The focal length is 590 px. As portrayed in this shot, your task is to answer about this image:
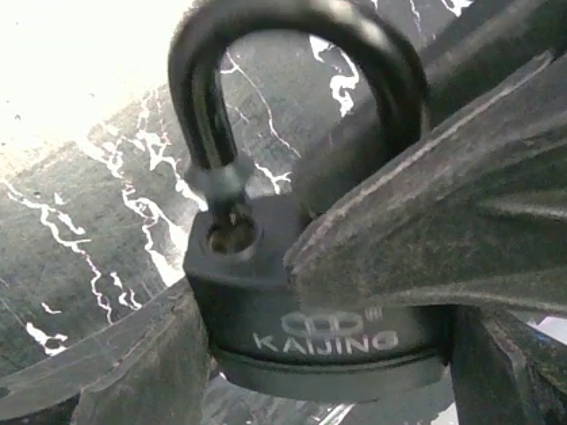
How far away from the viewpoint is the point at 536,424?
0.079 metres

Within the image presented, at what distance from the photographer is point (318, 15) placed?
7.6 centimetres

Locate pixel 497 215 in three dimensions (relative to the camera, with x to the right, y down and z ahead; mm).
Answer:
(31, 0, 83)

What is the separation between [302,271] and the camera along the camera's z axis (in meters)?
0.096

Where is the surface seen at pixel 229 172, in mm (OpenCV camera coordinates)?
(-9, -7, 104)

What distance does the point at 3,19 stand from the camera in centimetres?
28.4

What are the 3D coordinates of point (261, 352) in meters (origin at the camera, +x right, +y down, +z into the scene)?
(-0.004, 0.029, 0.123)

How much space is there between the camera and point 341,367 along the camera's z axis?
12.0cm

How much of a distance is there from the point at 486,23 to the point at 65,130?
0.250 metres

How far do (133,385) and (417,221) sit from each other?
0.050 meters

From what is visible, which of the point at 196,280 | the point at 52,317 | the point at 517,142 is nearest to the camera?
the point at 517,142

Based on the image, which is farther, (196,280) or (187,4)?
(187,4)

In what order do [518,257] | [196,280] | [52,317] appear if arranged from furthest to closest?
[52,317] > [196,280] > [518,257]

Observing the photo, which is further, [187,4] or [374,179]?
[187,4]

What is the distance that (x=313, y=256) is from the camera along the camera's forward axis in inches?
3.70

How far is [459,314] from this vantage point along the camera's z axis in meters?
0.128

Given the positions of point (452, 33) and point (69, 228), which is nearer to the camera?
point (452, 33)

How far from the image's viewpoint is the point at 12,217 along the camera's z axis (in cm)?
28.4

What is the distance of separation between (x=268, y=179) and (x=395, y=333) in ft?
0.710

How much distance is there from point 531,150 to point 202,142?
52 mm

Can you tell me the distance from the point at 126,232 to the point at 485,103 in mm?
249

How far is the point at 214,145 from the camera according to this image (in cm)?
9.8

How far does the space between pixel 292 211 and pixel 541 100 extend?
6.1 cm
